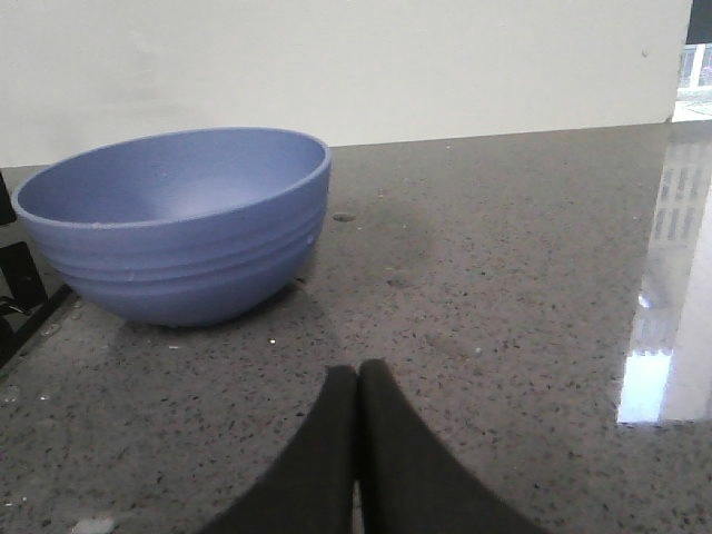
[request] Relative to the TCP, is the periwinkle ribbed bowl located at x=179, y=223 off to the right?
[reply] no
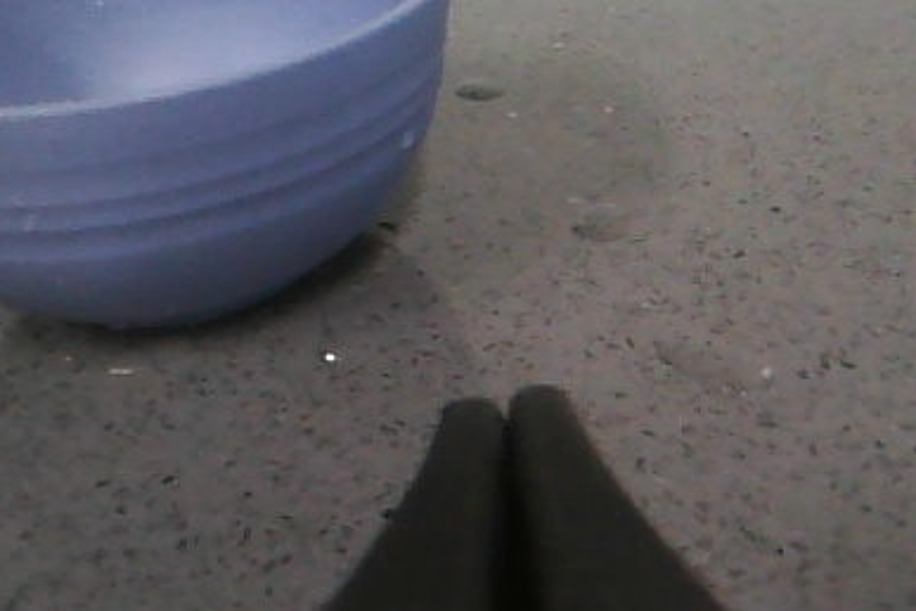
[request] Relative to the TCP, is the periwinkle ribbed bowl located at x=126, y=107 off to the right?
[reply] no
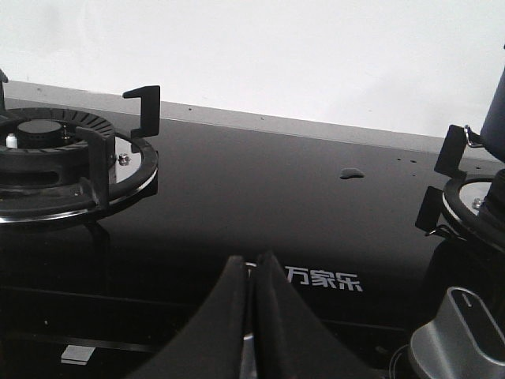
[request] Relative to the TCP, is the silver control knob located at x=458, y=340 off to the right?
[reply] yes
